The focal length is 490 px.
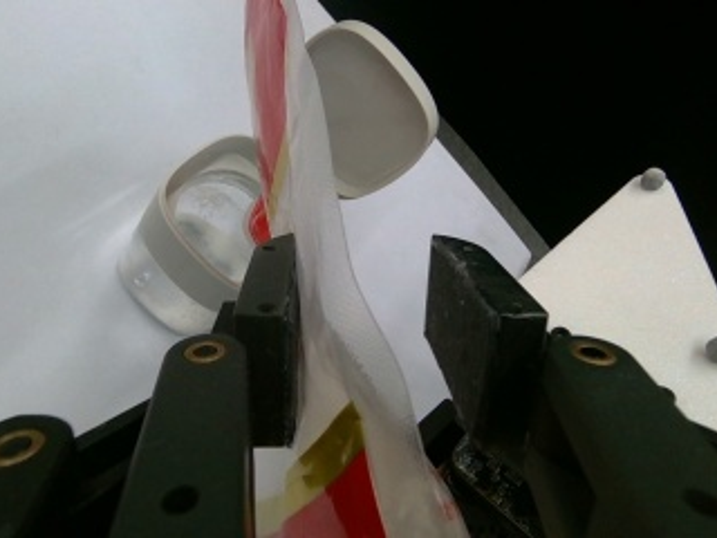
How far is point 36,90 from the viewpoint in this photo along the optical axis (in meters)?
0.29

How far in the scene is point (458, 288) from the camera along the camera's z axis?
0.301ft

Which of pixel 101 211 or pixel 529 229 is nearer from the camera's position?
pixel 101 211

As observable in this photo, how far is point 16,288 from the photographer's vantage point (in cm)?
24.9

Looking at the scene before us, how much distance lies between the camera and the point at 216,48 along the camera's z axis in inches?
14.80

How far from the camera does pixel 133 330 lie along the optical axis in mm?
279

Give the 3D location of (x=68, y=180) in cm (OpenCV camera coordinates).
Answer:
(-17.7, -5.4, 28.2)

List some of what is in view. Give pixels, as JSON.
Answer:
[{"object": "clear round jar", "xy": [189, 240]}]

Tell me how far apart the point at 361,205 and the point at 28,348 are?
0.27 meters

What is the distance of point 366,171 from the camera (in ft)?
0.80

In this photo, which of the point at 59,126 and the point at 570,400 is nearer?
the point at 570,400

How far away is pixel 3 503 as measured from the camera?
0.153ft

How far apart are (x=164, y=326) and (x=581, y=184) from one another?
46.30 inches

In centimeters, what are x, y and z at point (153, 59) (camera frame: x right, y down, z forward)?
(-14.9, -15.2, 34.1)

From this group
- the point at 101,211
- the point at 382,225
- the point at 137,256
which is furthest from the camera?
the point at 382,225

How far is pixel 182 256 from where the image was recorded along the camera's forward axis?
214 millimetres

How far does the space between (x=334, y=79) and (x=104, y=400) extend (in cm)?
20.9
